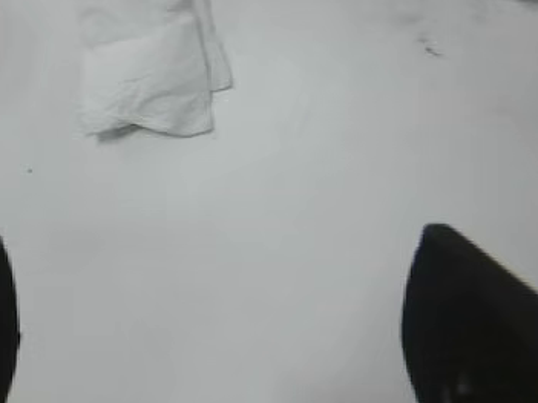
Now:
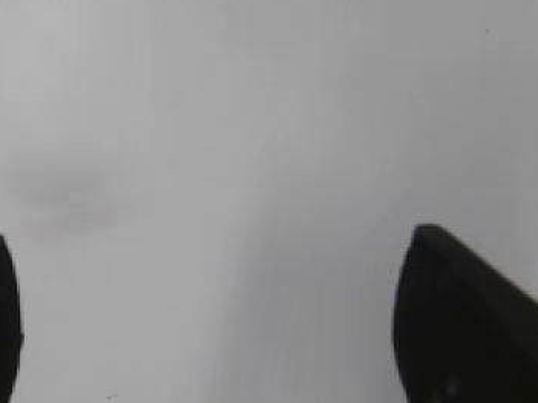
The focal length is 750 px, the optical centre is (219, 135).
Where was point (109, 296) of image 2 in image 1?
out of view
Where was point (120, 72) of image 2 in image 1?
hidden
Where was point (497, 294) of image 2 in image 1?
on the gripper
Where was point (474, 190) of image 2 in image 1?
out of view
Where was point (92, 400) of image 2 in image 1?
out of view
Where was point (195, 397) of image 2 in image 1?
out of view
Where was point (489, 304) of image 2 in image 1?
on the gripper
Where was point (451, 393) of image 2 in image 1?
on the gripper
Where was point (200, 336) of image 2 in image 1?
out of view
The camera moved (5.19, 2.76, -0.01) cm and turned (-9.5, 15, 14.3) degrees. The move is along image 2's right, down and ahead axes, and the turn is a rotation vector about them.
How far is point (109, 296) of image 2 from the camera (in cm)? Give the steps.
In image 1: out of view, so can't triangulate
Depth by eye ≈ 33.3 cm
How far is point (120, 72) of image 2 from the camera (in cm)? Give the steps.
In image 1: hidden, so can't triangulate
Depth by eye ≈ 32.8 cm
